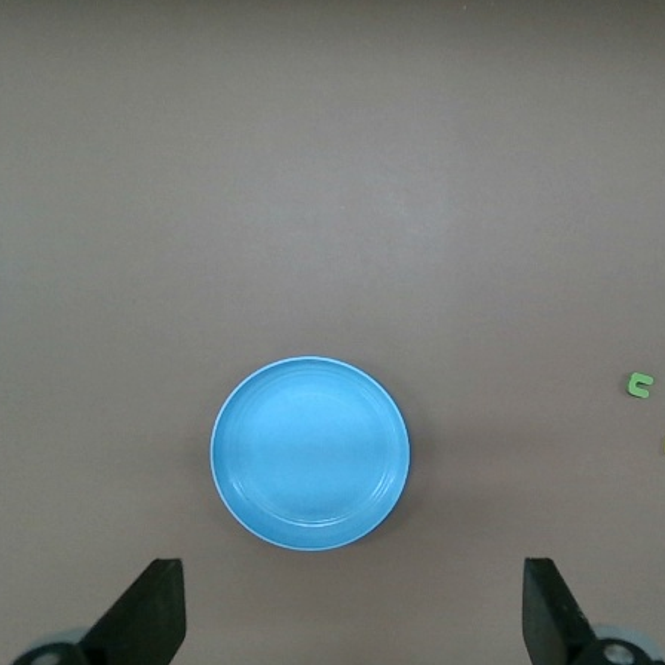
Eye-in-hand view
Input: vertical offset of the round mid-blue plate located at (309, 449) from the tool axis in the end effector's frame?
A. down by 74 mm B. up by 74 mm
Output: A. down by 74 mm
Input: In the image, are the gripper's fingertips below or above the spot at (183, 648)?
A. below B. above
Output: B. above
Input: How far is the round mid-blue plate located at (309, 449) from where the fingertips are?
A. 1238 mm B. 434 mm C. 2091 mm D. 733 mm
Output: B. 434 mm
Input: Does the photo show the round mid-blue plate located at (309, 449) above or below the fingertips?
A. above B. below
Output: A. above
